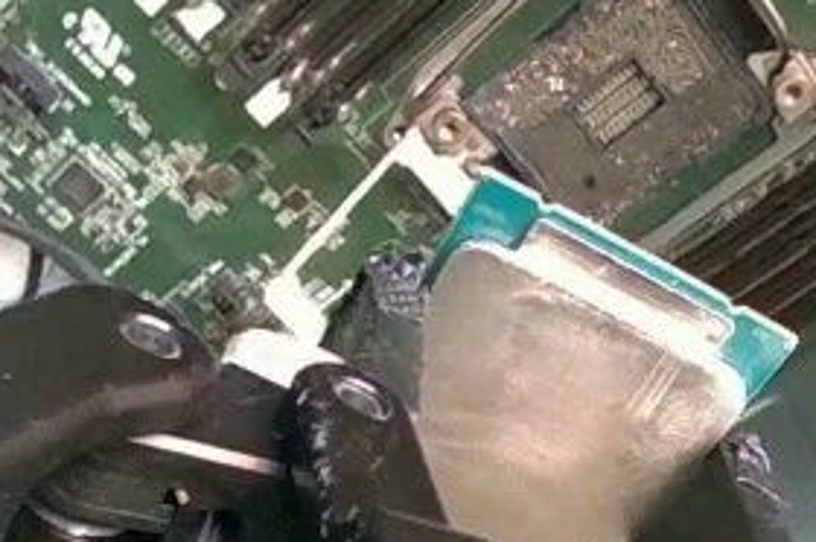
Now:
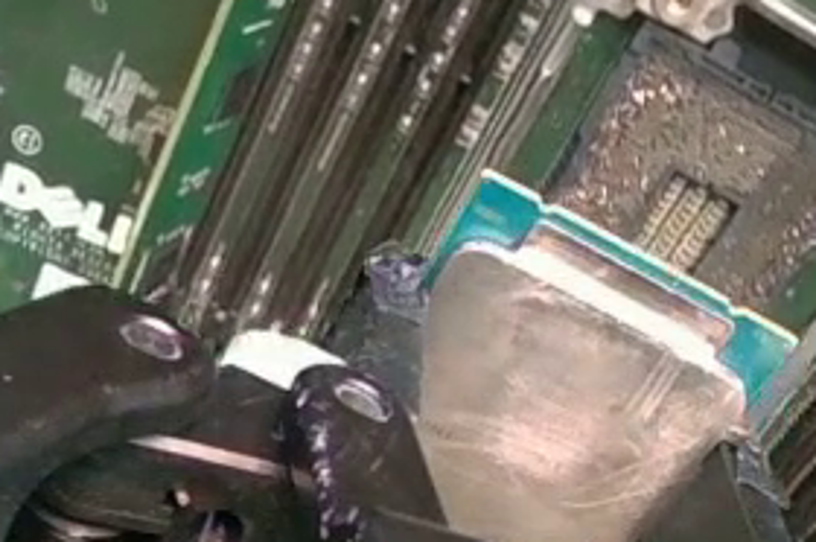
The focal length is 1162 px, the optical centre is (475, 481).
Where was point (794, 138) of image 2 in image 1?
[718, 66]
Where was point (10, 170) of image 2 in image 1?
out of view
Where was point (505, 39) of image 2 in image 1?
out of view
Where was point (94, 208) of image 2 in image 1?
out of view
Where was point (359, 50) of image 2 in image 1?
out of view
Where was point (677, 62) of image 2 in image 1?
out of view
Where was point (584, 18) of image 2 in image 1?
out of view
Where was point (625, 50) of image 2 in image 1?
out of view
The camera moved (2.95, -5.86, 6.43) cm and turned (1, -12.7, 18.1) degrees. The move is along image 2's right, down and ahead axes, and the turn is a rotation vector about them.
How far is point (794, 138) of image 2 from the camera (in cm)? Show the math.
Same point in image 1: (718, 66)
Lens distortion: small
Corrected for the turn = (718, 66) rotated by (-1, 12.7, -18.1) degrees = (846, -35)
Disparity in y = -35 − 138 = -173 px
Pixels from centre = -35 − 481 = -516 px
Depth = (focal length × move down − pixels from centre × move ahead) / disparity = (1162 × (-5.86) − (-516) × 6.43) / (-173) = (-6809.32 − (-3317.88)) / (-173) = -3491.44 / (-173) = 20.2 cm
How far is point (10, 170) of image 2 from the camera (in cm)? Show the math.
Same point in image 1: out of view, so can't triangulate
Depth ≈ 20.8 cm
